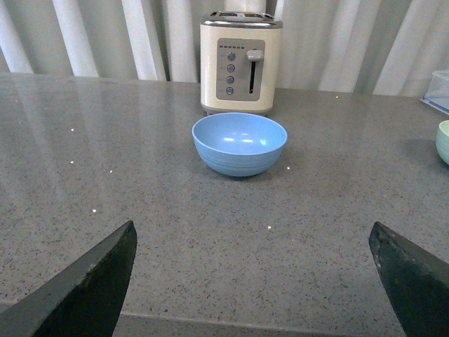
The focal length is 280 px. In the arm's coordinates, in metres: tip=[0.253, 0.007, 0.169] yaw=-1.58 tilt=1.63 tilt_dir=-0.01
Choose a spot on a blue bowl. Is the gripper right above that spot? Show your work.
Blue bowl: at (239, 144)
Going straight down, the gripper lands: below the image
Error right in the image ≈ 0.019 m
Error up in the image ≈ 0.341 m
Image right, in the arm's axes = (cos(yaw), sin(yaw)) = (cos(-1.58), sin(-1.58)) = (-0.009, -1.000)
Image up, in the arm's axes = (-sin(yaw), cos(yaw)) = (1.000, -0.009)
Move = error right · image right + error up · image up = 0.019 · (-0.009, -1.000) + 0.341 · (1.000, -0.009) = (0.341, -0.022) m
New position = tip + move = (0.253, 0.007) + (0.341, -0.022) = (0.594, -0.015) m
Distance to move = √(0.341² + (-0.022)²) = 0.342 m
Lined up (within 0.02 m)? 0.342 ≥ 0.02, so no
